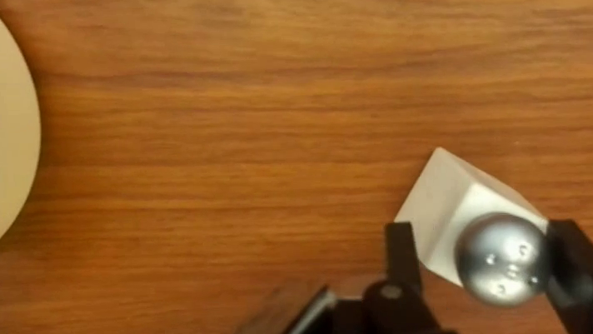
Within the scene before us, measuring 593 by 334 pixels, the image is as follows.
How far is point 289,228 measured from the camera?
0.803 feet

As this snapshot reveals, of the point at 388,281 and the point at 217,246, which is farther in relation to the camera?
the point at 217,246

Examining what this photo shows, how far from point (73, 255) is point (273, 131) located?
9.2 cm

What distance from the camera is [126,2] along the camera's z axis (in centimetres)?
23.5

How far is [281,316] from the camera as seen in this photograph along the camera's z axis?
11.6 centimetres

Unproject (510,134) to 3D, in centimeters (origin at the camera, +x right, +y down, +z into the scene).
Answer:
(8.4, -1.3, 23.4)

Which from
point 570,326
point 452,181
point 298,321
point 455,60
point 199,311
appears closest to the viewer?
point 298,321

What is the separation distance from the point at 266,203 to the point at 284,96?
0.043 metres

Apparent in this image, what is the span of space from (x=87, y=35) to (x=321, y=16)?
0.279 ft

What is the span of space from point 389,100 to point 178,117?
0.080 m

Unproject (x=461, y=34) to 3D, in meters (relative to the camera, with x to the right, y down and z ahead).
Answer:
(0.063, -0.051, 0.229)

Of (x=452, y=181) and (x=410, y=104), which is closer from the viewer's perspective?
(x=452, y=181)

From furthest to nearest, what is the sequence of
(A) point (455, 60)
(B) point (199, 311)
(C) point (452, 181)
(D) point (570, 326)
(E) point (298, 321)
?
1. (B) point (199, 311)
2. (A) point (455, 60)
3. (C) point (452, 181)
4. (D) point (570, 326)
5. (E) point (298, 321)

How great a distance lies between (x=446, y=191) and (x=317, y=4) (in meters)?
0.087

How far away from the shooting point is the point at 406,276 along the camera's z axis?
131mm

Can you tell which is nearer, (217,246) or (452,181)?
(452,181)

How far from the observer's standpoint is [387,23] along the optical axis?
9.07 inches

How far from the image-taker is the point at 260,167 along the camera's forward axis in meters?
0.242

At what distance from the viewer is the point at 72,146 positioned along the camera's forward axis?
245mm

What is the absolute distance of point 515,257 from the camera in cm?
15.6

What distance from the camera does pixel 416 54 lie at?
231 millimetres

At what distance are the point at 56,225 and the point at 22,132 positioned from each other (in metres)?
0.047

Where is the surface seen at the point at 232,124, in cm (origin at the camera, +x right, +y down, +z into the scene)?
(-2.4, -1.6, 24.0)
